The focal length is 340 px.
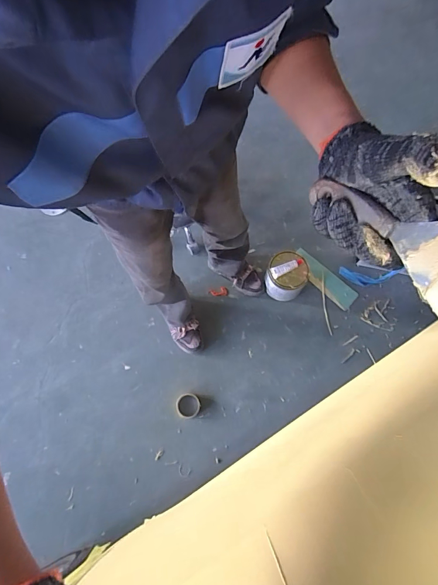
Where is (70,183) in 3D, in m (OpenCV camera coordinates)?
(-0.128, -0.094, 0.296)

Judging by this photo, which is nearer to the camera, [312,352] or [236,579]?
[236,579]

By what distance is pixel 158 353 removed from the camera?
134.0 centimetres

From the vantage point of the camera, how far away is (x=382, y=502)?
0.31m

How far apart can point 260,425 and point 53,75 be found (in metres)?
1.21

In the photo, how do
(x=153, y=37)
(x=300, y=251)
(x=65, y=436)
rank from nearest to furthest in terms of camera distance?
1. (x=153, y=37)
2. (x=65, y=436)
3. (x=300, y=251)

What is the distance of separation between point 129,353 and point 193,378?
10.55 inches

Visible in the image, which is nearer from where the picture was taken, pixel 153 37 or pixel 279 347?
pixel 153 37

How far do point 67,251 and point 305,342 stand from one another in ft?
3.51

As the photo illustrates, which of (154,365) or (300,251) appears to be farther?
(300,251)

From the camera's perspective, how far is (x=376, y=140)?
0.849 ft

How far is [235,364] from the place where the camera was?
52.01 inches

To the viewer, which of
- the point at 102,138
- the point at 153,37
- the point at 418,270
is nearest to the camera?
the point at 153,37

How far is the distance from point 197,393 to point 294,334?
441 mm

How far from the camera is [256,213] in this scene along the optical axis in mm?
1584

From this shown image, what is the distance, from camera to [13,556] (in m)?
0.21

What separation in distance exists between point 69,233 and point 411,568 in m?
1.55

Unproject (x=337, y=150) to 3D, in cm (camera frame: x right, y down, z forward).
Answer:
(10.4, -12.4, 30.0)

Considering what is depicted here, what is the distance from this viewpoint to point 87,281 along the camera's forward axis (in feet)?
4.73

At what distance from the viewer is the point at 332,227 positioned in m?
0.30

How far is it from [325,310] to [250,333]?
320mm

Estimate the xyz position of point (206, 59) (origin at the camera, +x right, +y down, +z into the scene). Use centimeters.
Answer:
(-1.0, -19.1, 28.1)

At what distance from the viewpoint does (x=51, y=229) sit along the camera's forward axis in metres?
1.49
